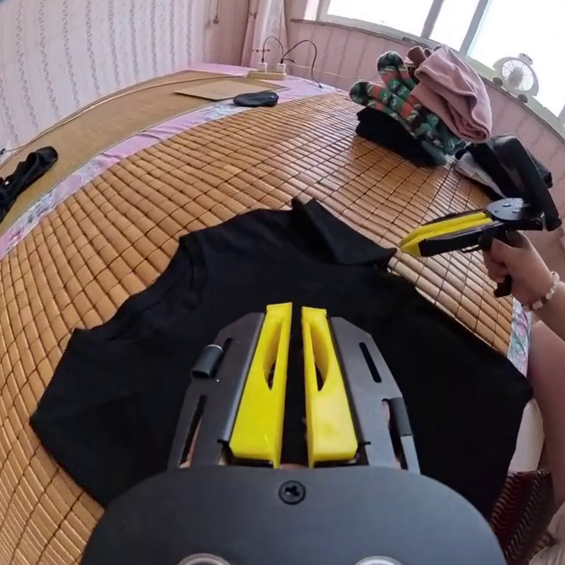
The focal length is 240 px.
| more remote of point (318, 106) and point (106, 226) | point (318, 106) |
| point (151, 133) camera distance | 49.8cm |
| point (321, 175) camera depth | 41.4cm |
